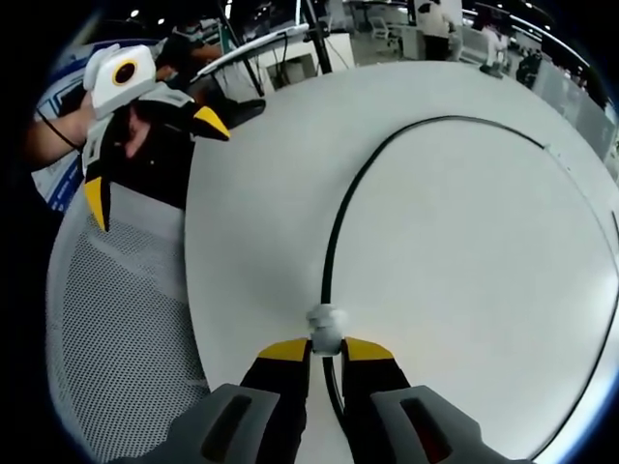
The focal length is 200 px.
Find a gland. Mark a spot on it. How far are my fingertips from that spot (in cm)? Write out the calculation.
Where the fingertips would meet: pixel (324, 334), depth ≈ 12.5 cm
Gland: pixel (327, 326), depth ≈ 11.2 cm
Forward = object depth - fingertip depth = 11.2 - 12.5 = -1.3 cm
Right of the fingertips ≈ 0.1 cm
Down from the fingertips ≈ -1.2 cm
Total distance = √(forward² + right² + down²) = √((-1.3)² + 0.1² + (-1.2)²) = 1.8 cm
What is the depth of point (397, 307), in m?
0.131
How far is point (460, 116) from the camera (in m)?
0.215
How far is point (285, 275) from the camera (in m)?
0.161
